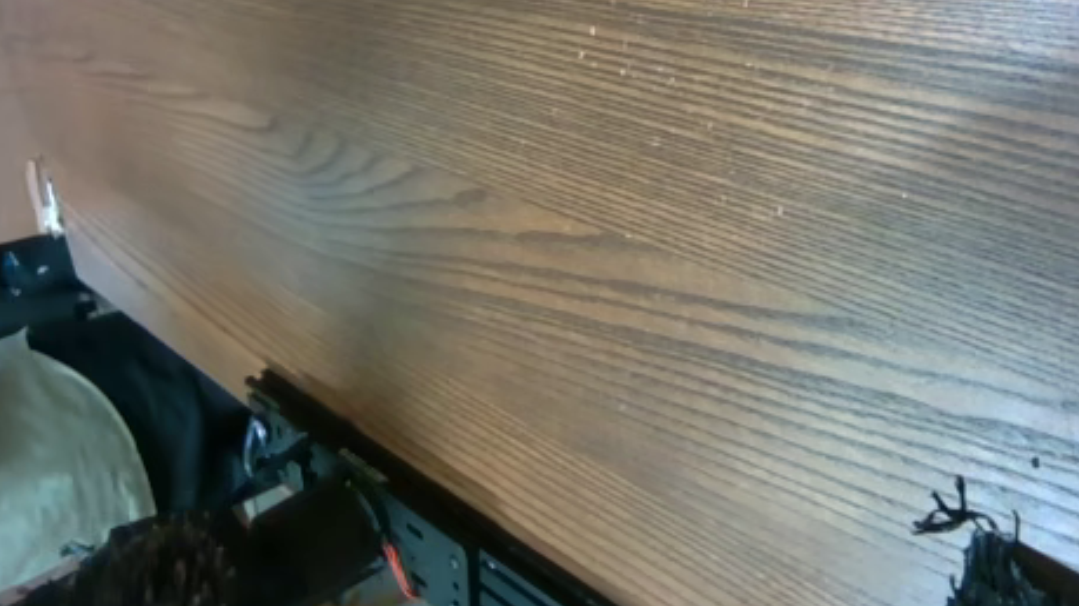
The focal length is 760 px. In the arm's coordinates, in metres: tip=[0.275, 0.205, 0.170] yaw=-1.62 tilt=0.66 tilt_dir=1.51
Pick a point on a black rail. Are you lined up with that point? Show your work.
Black rail: pixel (530, 590)
Spot straight below the gripper: (967, 214)
Offset right in the picture ~ -0.172 m
Offset up in the picture ~ -0.246 m
Picture right, in the arm's axes = (cos(yaw), sin(yaw)) = (cos(-1.62), sin(-1.62)) = (-0.049, -0.999)
Picture up, in the arm's axes = (-sin(yaw), cos(yaw)) = (0.999, -0.049)
Move = offset right * picture right + offset up * picture up = -0.172 * (-0.049, -0.999) + (-0.246) * (0.999, -0.049) = (-0.237, 0.184) m
Target = tip + move = (0.275, 0.205) + (-0.237, 0.184) = (0.038, 0.389) m
Distance to move = sqrt((-0.237)**2 + 0.184**2) = 0.300 m
Lined up (within 0.02 m)? 0.300 >= 0.02, so no
